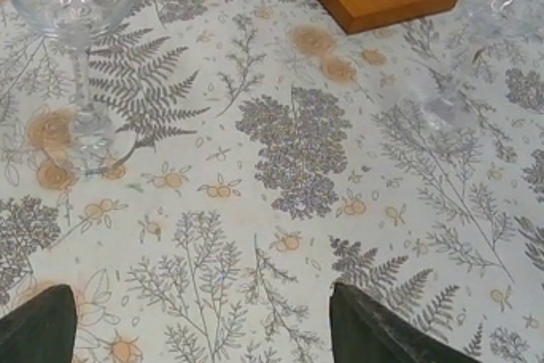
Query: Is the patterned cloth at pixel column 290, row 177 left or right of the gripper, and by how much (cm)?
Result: Right 6.1 cm
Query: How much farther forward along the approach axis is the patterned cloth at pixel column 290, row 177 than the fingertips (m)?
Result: Roughly 0.236 m
